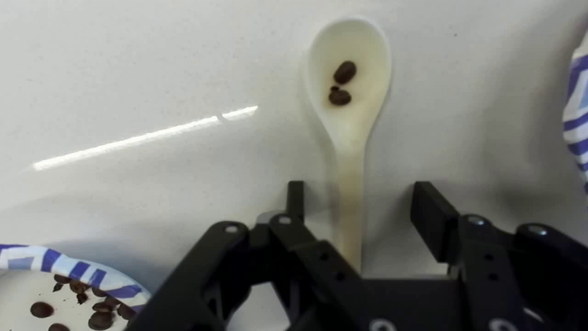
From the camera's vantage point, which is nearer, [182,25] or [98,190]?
[182,25]

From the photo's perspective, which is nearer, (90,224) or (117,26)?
(117,26)

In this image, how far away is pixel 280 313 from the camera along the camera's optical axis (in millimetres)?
190

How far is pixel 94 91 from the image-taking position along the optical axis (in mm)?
148

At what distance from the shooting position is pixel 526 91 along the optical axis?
0.509 ft

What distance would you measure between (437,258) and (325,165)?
0.206 ft

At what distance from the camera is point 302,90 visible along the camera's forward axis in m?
0.151

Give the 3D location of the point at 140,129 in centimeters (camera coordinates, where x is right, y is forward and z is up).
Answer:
(-7.1, 15.4, 1.7)

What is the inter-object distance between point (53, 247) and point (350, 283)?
0.532 feet

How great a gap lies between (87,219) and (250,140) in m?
0.091

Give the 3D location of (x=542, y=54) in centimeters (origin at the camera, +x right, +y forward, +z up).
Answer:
(10.9, 15.0, 5.0)

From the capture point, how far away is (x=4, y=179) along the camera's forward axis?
159 millimetres

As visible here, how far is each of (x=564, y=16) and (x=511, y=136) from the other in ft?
0.178

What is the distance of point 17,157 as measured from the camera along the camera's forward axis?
156 millimetres

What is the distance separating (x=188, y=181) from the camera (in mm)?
162

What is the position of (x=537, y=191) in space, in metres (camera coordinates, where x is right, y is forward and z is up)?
(0.123, 0.172, -0.013)

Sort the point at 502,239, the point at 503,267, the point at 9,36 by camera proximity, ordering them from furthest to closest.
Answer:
the point at 9,36, the point at 502,239, the point at 503,267

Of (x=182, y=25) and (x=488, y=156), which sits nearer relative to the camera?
(x=182, y=25)

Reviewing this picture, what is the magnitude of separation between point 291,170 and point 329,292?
0.286 ft

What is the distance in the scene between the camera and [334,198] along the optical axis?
168mm

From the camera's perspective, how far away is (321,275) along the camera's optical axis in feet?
0.287

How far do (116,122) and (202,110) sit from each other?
0.039 metres

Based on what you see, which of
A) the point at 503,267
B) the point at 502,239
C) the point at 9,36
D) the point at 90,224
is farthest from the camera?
the point at 90,224
